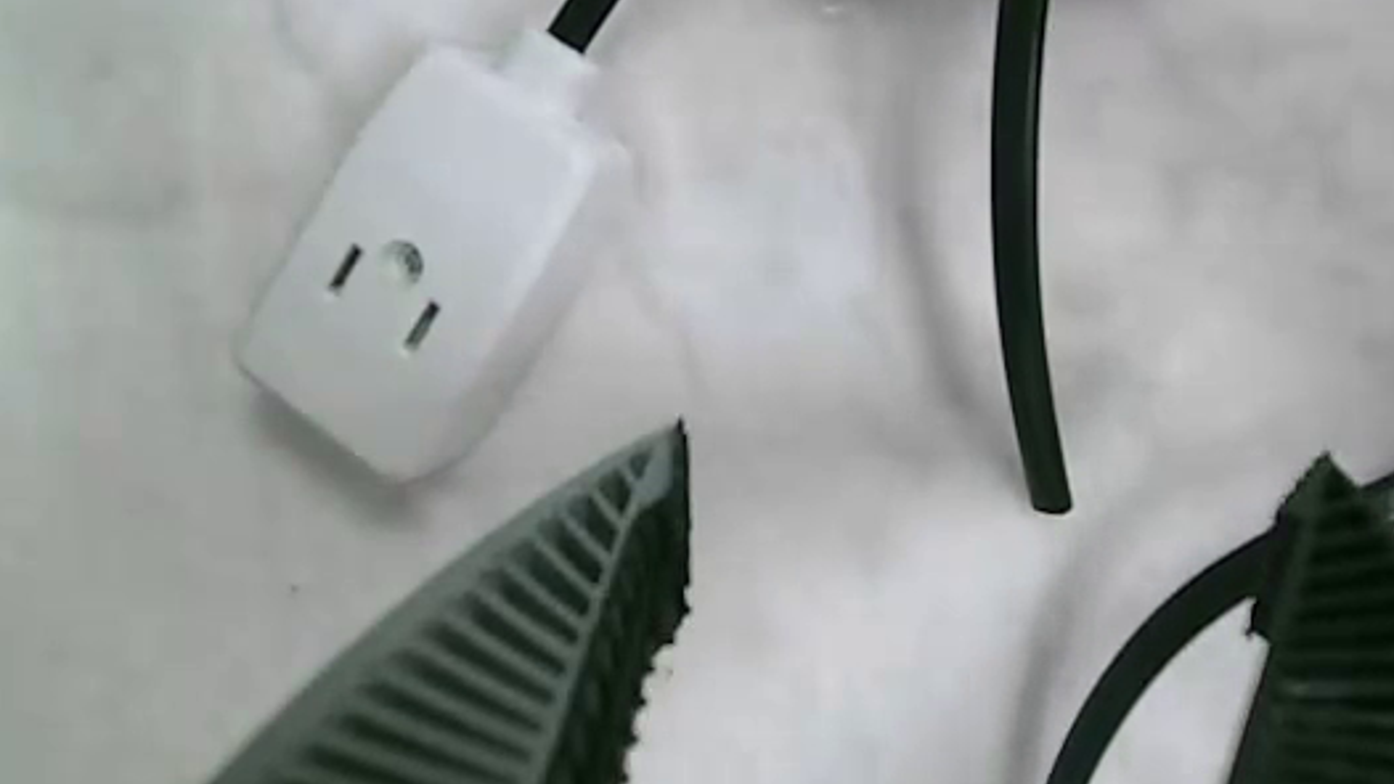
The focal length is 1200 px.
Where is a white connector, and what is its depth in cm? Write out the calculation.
Location: (443, 255)
Edge pixels: (329, 435), (570, 51)
Size in pixels = sqrt((570 - 329)^2 + (435 - 51)^2) = 453 px
Actual size ≈ 4.9 cm
Distance from the camera = focal length * actual size / size in pixels = 1200 * 4.9 / 453 = 13.0 cm
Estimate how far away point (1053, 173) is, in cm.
13.3
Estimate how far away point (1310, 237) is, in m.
0.129
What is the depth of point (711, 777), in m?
0.145
